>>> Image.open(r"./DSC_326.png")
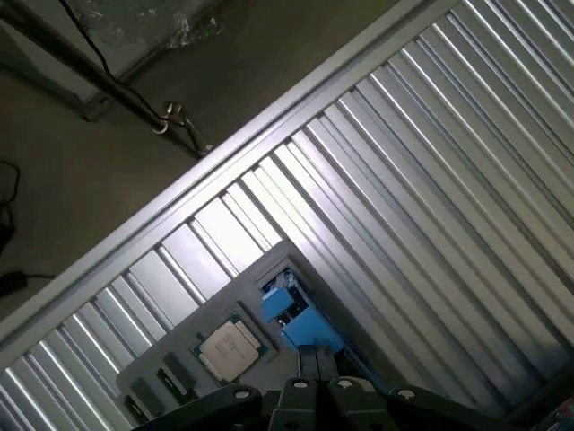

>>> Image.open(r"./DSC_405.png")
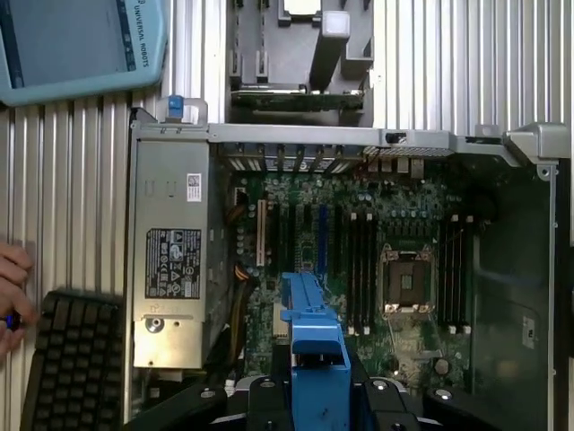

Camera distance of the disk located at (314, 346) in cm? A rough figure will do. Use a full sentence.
From where the picture was taken, the disk located at (314, 346) is about 11 centimetres away.
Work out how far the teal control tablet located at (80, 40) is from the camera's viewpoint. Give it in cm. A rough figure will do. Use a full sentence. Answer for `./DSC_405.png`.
The distance from the camera to the teal control tablet located at (80, 40) is 46 centimetres.
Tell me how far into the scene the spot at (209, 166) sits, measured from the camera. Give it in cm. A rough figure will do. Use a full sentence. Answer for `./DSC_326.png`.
In camera coordinates, the spot at (209, 166) has a depth of 33 centimetres.
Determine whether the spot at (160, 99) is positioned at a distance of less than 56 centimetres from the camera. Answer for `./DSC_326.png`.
no
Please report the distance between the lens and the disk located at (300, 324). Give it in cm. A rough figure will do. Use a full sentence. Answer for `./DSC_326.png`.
The range from the camera to the disk located at (300, 324) is 17 centimetres.
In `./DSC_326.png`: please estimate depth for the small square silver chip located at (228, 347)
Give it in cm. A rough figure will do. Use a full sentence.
Measured from the camera, the small square silver chip located at (228, 347) is 30 centimetres away.
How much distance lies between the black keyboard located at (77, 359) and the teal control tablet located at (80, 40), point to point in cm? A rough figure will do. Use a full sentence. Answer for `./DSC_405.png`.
The distance of the black keyboard located at (77, 359) from the teal control tablet located at (80, 40) is about 42 centimetres.
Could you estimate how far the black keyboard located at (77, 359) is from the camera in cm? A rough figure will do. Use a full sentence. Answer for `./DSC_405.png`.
By my estimate, the black keyboard located at (77, 359) is 45 centimetres from the camera.
